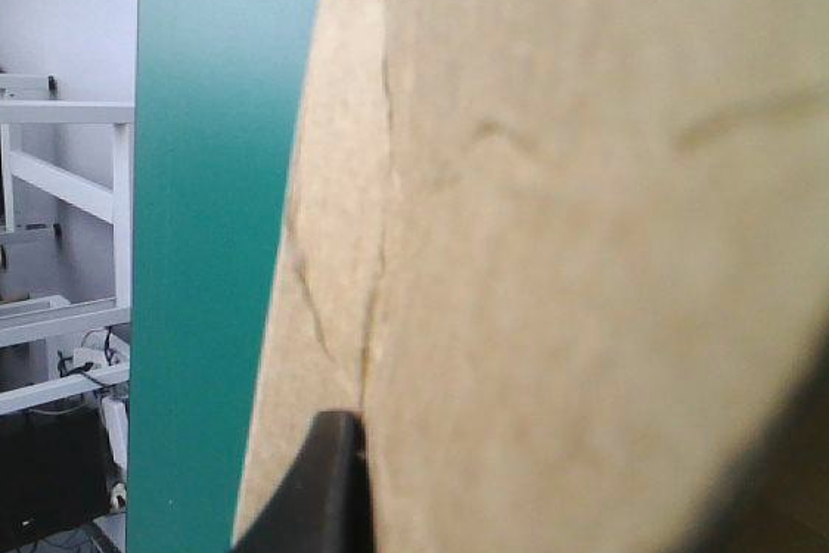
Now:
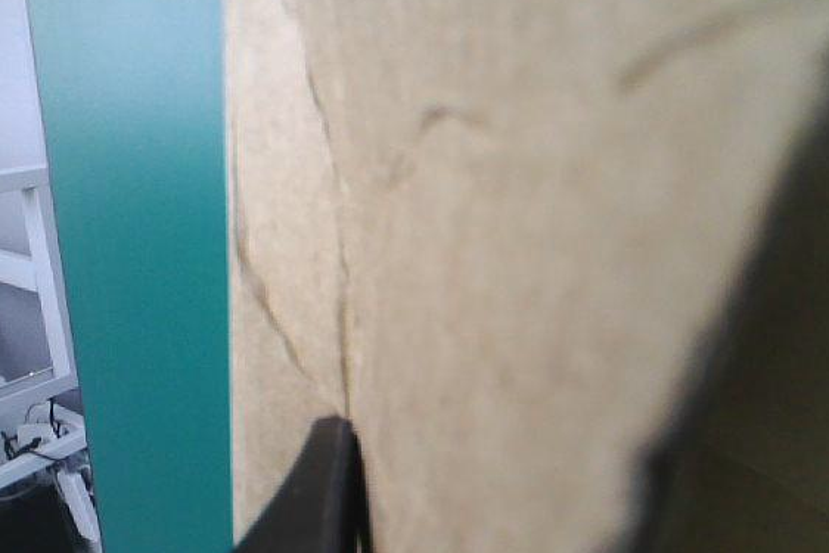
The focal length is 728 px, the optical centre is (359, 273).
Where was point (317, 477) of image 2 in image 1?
on the gripper
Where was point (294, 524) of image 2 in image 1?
on the gripper
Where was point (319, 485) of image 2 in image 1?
on the gripper
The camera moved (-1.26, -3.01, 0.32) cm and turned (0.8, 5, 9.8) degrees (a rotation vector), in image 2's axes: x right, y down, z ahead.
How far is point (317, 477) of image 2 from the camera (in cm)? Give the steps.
Match in image 1: it moves with the camera, so can't triangulate
Depth by eye: about 9.3 cm
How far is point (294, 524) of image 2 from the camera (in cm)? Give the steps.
Match in image 1: it moves with the camera, so can't triangulate
Depth by eye: about 8.3 cm
